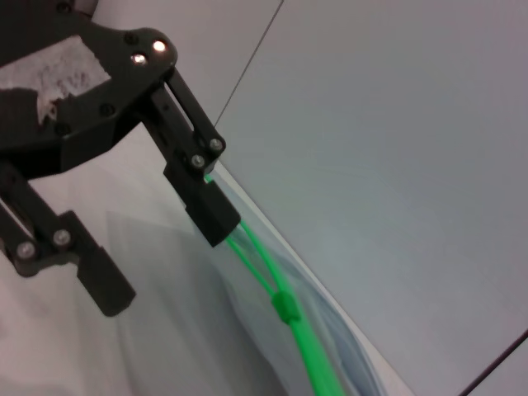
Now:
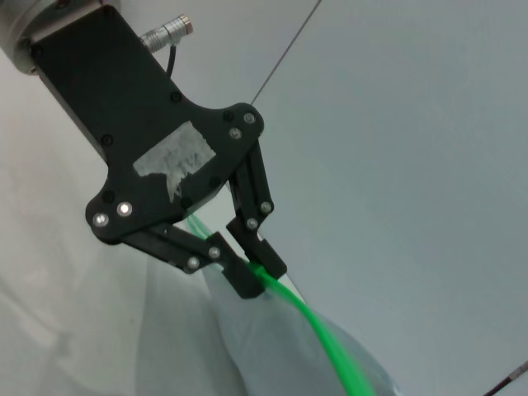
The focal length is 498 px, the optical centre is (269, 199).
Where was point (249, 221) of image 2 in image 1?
moved
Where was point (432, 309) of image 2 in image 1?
[448, 265]
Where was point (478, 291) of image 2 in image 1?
[497, 239]
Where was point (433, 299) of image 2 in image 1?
[448, 254]
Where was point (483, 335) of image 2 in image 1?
[505, 285]
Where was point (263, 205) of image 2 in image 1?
moved
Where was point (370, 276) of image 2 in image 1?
[379, 239]
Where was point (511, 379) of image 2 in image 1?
out of view
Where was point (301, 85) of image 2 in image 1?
[292, 50]
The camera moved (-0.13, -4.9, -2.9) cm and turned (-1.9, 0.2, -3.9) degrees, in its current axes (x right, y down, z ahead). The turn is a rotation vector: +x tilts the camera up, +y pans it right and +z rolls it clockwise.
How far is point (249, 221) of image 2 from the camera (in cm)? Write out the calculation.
Same point in image 1: it moved, so can't triangulate
Depth by eye ≈ 22.4 cm
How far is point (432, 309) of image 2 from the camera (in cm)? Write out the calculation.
Same point in image 1: (448, 265)
Lens distortion: small
Without the rotation = (448, 265) rotated by (1.9, -0.2, 3.9) degrees = (441, 260)
Parallax in y = 260 − 309 = -49 px
Pixels from centre = 260 − 199 = 61 px
Depth = (focal length × move down − pixels from centre × move ahead) / parallax = (498 × (-4.9) − 61 × (-2.9)) / (-49) = (-2440.2 − (-176.9)) / (-49) = -2263.3 / (-49) = 46.2 cm
